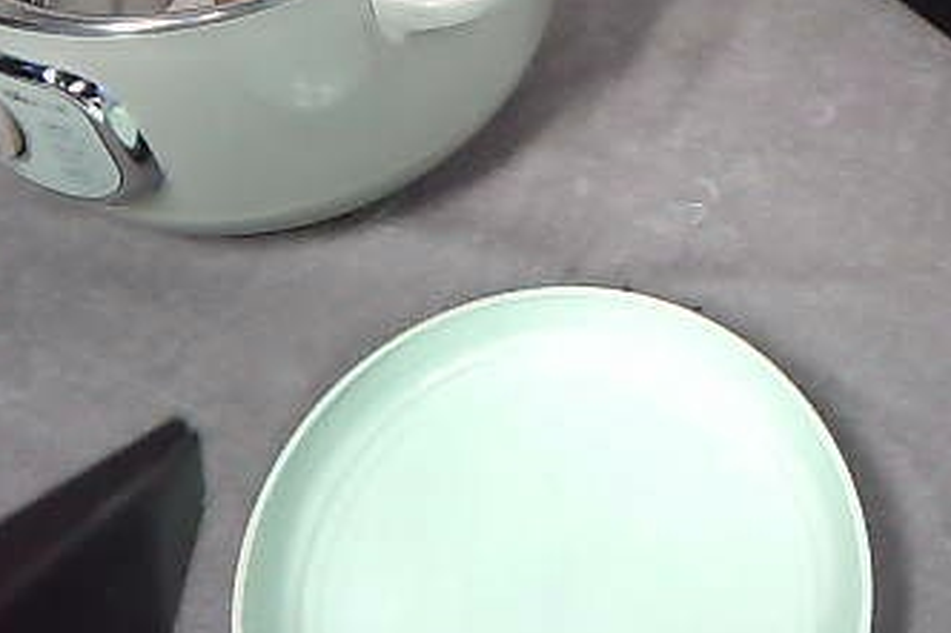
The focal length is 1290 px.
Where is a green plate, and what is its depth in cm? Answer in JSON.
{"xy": [554, 582], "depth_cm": 42.4}
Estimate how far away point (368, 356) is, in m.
0.490
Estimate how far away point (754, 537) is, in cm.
42.6
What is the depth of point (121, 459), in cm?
11.5
